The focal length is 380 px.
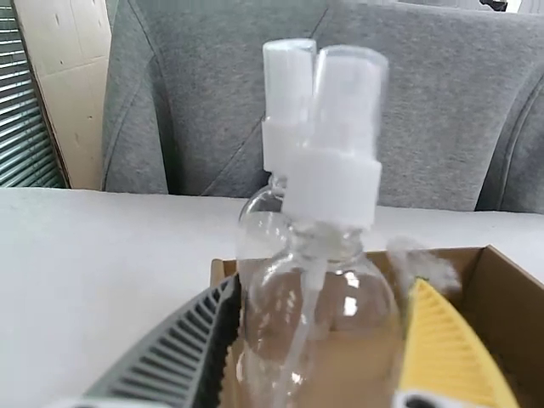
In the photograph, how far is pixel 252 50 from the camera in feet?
1.04

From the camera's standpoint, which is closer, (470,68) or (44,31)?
(470,68)

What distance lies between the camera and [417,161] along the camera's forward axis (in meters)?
0.34

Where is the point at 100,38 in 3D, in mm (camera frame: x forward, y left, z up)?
(1092, 490, 471)

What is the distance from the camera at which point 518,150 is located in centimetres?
38.0

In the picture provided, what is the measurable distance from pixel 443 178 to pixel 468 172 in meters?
0.02

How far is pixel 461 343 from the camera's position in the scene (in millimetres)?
92

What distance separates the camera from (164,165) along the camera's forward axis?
39.1 cm

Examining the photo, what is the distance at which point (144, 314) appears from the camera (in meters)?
0.22

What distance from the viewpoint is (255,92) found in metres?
0.33

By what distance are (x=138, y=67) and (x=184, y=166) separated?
0.10 m

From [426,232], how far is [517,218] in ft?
0.36

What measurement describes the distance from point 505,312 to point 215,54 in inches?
10.98

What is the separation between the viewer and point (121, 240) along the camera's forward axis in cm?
28.3

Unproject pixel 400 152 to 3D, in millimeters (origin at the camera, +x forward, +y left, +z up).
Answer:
(339, -113, 46)

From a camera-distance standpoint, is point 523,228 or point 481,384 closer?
point 481,384

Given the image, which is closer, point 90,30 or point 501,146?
point 501,146
